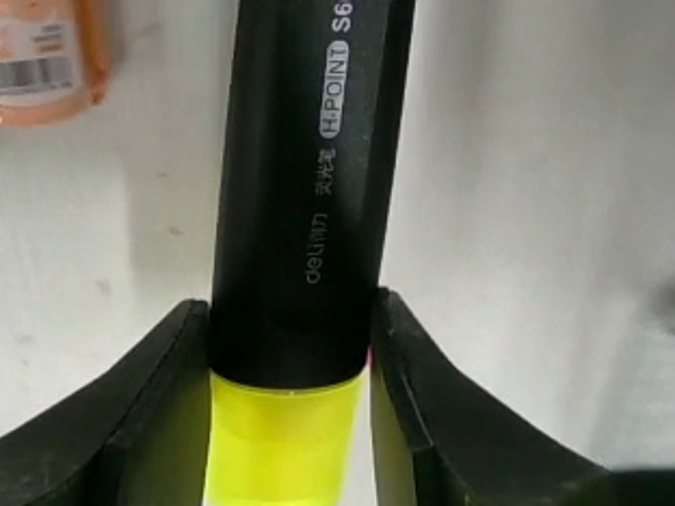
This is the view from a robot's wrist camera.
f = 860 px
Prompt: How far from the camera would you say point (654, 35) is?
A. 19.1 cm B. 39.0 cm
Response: A.

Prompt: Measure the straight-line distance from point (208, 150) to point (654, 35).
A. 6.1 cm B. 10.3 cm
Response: B.

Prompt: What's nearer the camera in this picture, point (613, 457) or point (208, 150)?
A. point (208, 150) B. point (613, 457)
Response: A.

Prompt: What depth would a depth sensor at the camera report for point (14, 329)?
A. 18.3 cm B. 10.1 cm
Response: A.

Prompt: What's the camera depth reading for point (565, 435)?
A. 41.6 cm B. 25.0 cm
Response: B.

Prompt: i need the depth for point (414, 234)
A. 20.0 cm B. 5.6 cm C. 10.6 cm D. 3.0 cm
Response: A.

